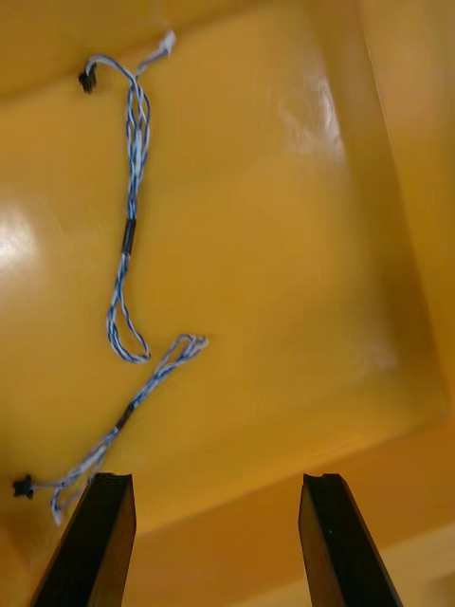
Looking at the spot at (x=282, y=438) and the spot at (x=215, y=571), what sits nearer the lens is the spot at (x=215, y=571).
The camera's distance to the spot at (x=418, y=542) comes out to 19.0 centimeters.
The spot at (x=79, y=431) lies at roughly 22.6 centimeters from the camera.
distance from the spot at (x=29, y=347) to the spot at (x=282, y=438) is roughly 16.4 centimeters
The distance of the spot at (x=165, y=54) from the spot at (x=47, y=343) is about 16.5 centimeters.
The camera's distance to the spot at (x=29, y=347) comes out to 21.2 centimeters.
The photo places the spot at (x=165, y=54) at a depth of 18.4 centimeters.
